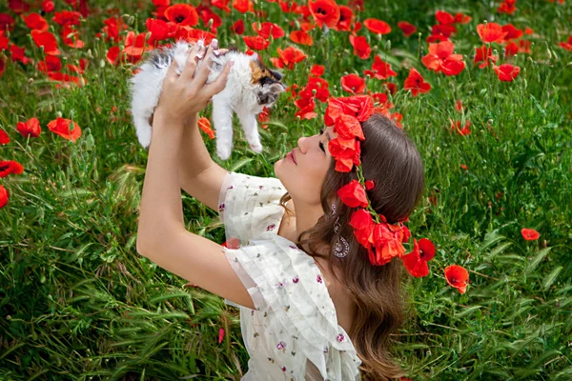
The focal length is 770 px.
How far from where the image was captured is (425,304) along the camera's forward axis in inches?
102

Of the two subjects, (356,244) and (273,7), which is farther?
(273,7)

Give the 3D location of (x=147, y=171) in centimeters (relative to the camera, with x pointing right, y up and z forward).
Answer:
(-37, 5, 206)

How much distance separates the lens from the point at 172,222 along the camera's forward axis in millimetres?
2039

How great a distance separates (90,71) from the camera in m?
3.55

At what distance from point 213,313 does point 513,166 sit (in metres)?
1.32

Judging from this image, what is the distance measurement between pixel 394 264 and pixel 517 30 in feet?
5.04

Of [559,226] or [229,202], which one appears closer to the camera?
[229,202]

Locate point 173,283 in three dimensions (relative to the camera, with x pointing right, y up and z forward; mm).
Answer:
(-406, -337, 2783)

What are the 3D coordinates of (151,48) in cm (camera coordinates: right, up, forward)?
(-56, 59, 317)

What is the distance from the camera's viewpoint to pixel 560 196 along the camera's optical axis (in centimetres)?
297

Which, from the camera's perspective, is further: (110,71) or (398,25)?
(398,25)

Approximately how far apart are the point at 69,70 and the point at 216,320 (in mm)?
1518

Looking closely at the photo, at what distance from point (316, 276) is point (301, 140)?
0.41 metres

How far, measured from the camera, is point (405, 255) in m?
2.33

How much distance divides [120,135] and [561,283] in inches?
71.4

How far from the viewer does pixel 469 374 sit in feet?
8.16

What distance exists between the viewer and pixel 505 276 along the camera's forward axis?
2.58 meters

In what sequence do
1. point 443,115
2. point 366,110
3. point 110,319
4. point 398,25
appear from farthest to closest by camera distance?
point 398,25
point 443,115
point 110,319
point 366,110

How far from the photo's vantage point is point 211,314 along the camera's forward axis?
256 centimetres

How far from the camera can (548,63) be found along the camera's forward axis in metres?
3.46

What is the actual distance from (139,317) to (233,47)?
98 centimetres

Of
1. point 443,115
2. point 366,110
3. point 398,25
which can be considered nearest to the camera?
point 366,110
